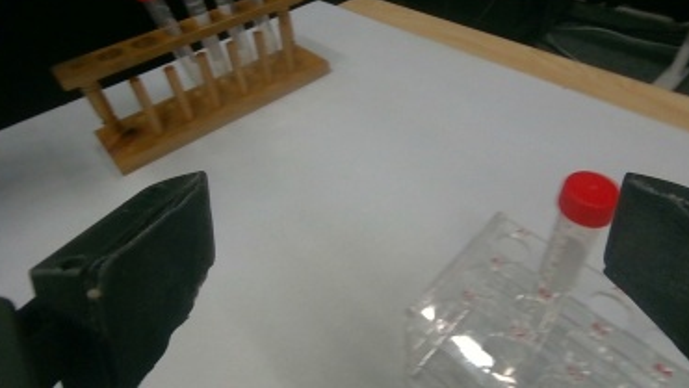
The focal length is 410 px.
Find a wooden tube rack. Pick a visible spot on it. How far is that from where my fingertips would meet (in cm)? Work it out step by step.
Where the fingertips would meet: pixel (399, 188), depth ~ 11.2 cm
Wooden tube rack: pixel (142, 136), depth ~ 37.6 cm
Forward = object depth - fingertip depth = 37.6 - 11.2 = 26.4 cm
Right of the fingertips ~ -21.9 cm
Down from the fingertips ~ -3.3 cm
Total distance = sqrt(forward**2 + right**2 + down**2) = sqrt(26.4**2 + (-21.9)**2 + (-3.3)**2) = 34.5 cm
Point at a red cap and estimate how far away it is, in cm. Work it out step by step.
Pixel: (589, 190)
Edges: (580, 223), (597, 173)
Span in pixels = sqrt((597 - 580)**2 + (223 - 173)**2) = 53 px
Physical span ~ 2.0 cm
Depth = focal length * physical span / span in pixels = 410 * 2.0 / 53 = 15.5 cm
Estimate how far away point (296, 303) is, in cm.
26.0
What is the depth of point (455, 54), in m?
0.481
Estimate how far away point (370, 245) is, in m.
0.290
